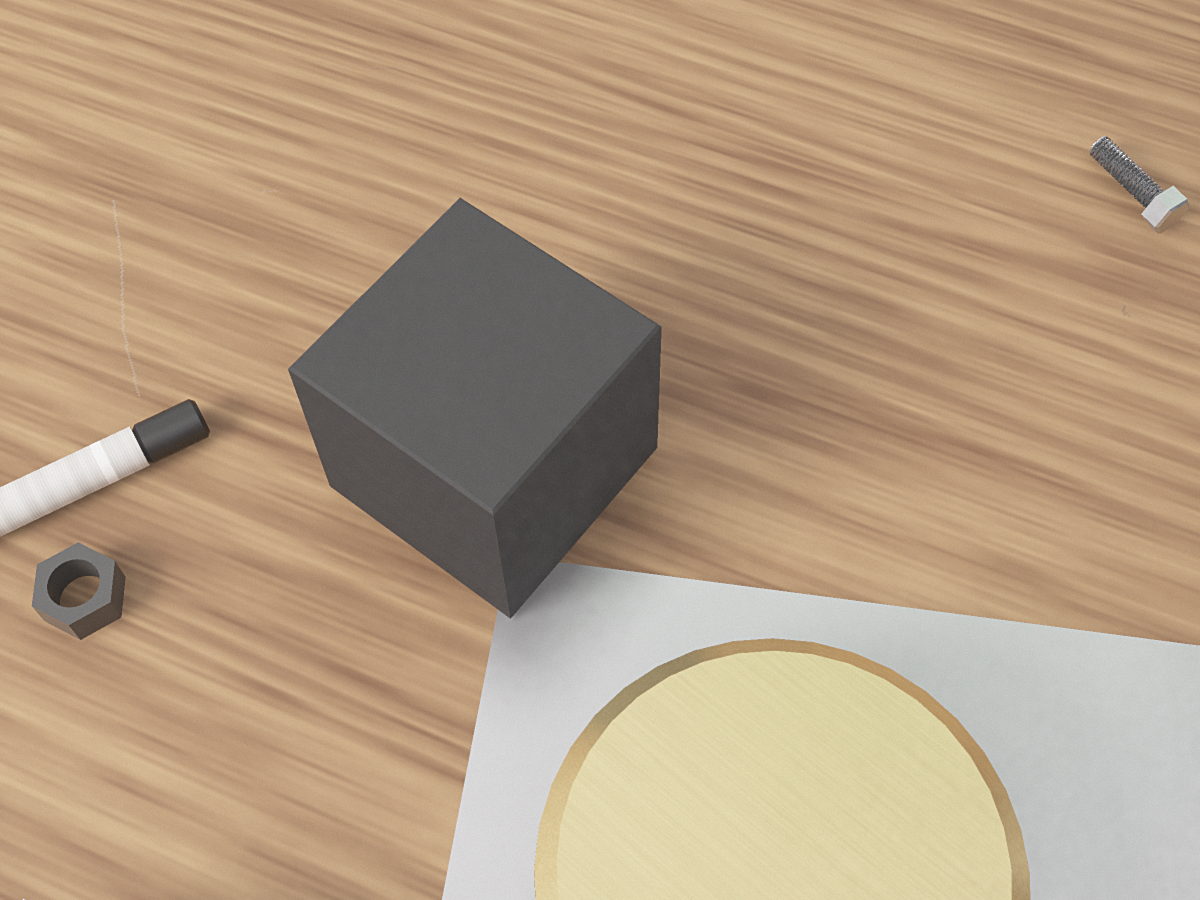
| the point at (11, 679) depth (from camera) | 33.1 cm |
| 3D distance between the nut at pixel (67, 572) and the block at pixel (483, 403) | 10.3 cm |
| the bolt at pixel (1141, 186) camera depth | 37.7 cm |
